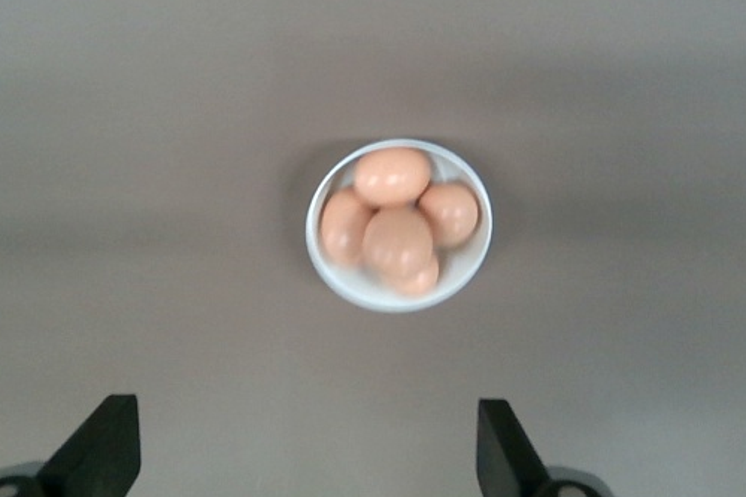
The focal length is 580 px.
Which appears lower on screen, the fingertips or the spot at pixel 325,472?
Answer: the spot at pixel 325,472
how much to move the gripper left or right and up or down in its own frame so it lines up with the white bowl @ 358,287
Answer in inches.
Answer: right by 0.7 in / down by 1.0 in
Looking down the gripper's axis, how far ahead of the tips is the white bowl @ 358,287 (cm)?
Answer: 22.7 cm
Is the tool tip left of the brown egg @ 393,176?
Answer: yes
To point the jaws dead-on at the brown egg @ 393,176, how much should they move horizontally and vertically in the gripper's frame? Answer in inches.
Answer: right by 1.5 in / up by 2.0 in
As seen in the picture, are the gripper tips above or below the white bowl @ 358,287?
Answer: below
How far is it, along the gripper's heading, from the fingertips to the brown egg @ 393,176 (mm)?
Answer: 202 mm
